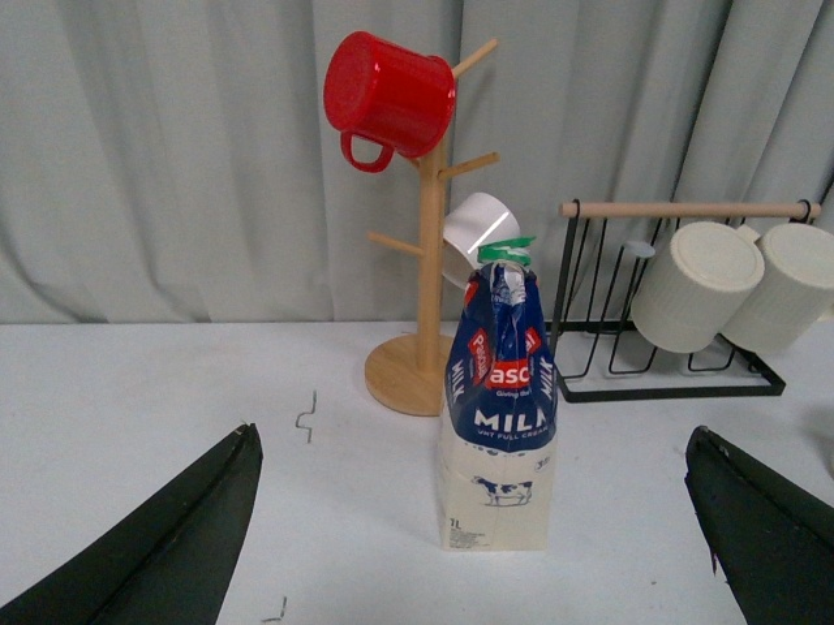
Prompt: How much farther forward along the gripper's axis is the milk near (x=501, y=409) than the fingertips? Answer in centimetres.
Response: 14.0

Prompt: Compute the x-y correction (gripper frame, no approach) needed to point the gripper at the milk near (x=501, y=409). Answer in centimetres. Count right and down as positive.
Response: 3.6, 11.1

